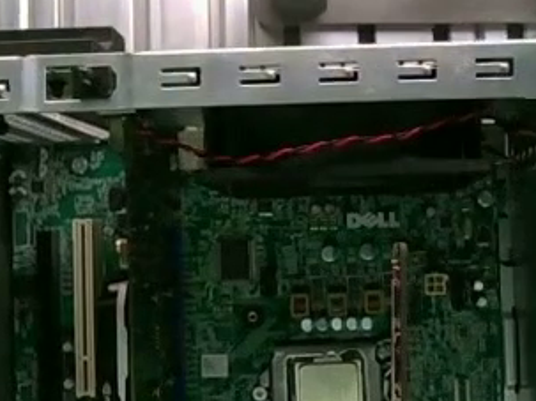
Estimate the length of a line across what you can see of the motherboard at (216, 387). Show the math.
Real size: about 24.2 cm
Edges: (17, 387), (503, 389)
Size in pixels = sqrt((503 - 17)^2 + (389 - 387)^2) = 486 px
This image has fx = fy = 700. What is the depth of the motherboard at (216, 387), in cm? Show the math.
Depth = focal length * real size / size in pixels = 700 * 24.2 / 486 = 34.9 cm
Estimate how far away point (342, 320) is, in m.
0.35
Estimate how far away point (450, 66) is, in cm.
19.8
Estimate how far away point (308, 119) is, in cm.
21.3
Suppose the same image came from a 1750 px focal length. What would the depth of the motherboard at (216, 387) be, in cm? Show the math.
Depth = focal length * real size / size in pixels = 1750 * 24.2 / 486 = 87.1 cm
